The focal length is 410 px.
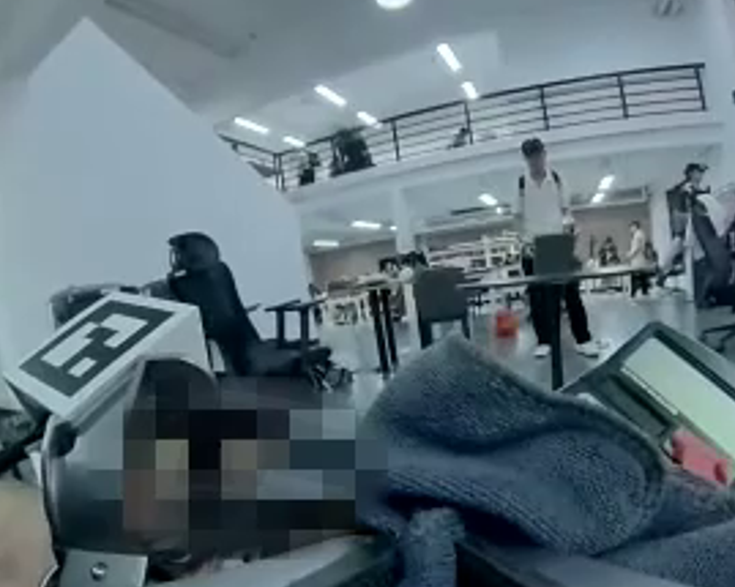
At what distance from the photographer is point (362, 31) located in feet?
20.584

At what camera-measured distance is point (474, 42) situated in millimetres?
5999

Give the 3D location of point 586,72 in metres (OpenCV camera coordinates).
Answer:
(3.237, -3.521, 5.492)

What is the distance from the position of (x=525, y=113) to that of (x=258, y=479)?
274.08 inches

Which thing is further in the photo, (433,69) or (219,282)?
(433,69)

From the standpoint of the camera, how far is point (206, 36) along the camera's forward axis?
6.267 meters

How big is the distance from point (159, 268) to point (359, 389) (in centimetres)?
202.7

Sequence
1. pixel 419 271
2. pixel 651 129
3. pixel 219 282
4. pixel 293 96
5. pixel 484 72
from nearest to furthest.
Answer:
pixel 219 282 → pixel 419 271 → pixel 651 129 → pixel 484 72 → pixel 293 96

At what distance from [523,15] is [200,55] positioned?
5.396 metres

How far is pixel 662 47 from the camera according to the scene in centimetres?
490.3

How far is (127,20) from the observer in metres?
5.271

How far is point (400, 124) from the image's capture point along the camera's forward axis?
7.093 m

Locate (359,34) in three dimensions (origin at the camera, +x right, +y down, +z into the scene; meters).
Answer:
(-0.230, -4.262, 6.336)

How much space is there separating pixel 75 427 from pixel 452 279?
305.3 centimetres

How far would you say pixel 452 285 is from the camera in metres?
3.077

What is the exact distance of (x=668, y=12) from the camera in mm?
4760

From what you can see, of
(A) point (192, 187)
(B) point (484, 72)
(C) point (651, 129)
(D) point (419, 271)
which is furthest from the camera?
(B) point (484, 72)

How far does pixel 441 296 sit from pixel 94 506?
306.7 centimetres

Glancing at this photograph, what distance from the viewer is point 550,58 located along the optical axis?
5688 millimetres

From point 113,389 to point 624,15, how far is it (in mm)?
7707

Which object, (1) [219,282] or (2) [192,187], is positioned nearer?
(1) [219,282]

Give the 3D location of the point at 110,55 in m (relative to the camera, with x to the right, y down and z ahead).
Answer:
(-2.297, -2.111, 3.219)

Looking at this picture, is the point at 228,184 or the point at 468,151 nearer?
the point at 228,184
